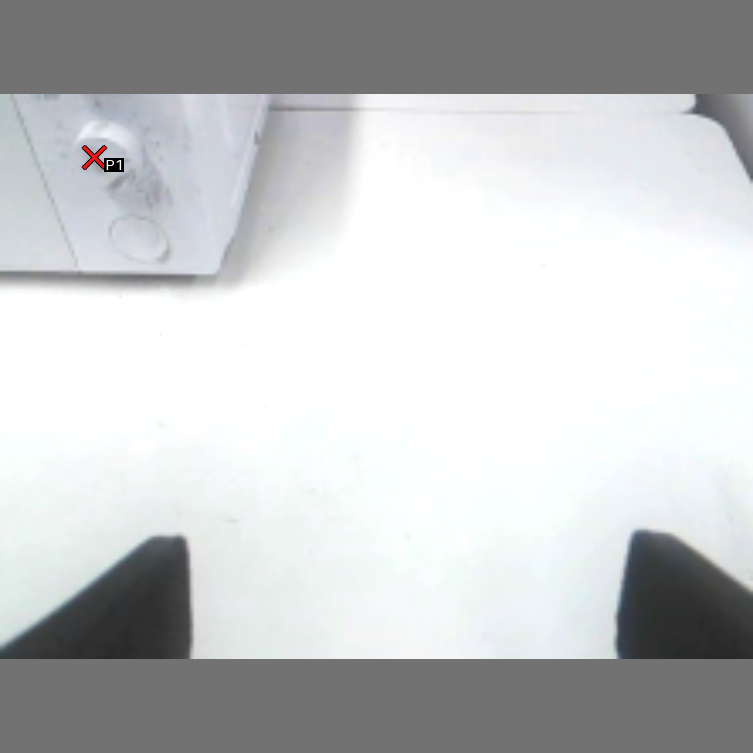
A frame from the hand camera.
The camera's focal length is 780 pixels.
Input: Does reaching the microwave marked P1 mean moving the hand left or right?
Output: left
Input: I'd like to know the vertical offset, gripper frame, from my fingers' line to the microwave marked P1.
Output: 34 mm up
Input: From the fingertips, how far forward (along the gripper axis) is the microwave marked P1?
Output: about 359 mm
